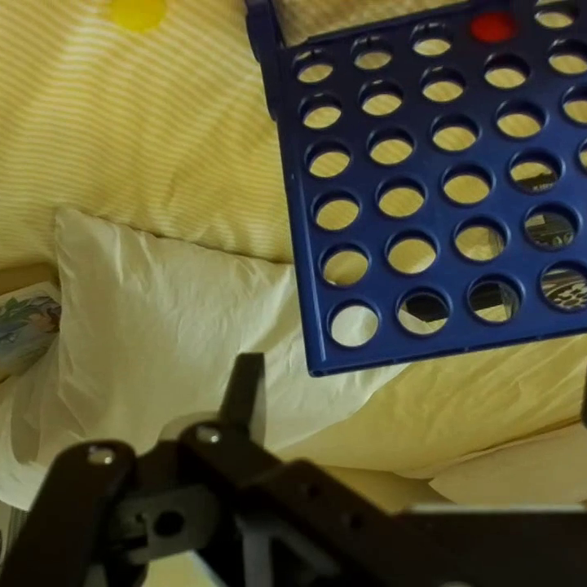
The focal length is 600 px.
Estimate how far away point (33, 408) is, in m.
0.619
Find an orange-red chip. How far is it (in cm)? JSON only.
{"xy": [494, 26], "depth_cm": 33.4}
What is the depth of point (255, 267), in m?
0.618
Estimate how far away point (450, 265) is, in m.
0.295
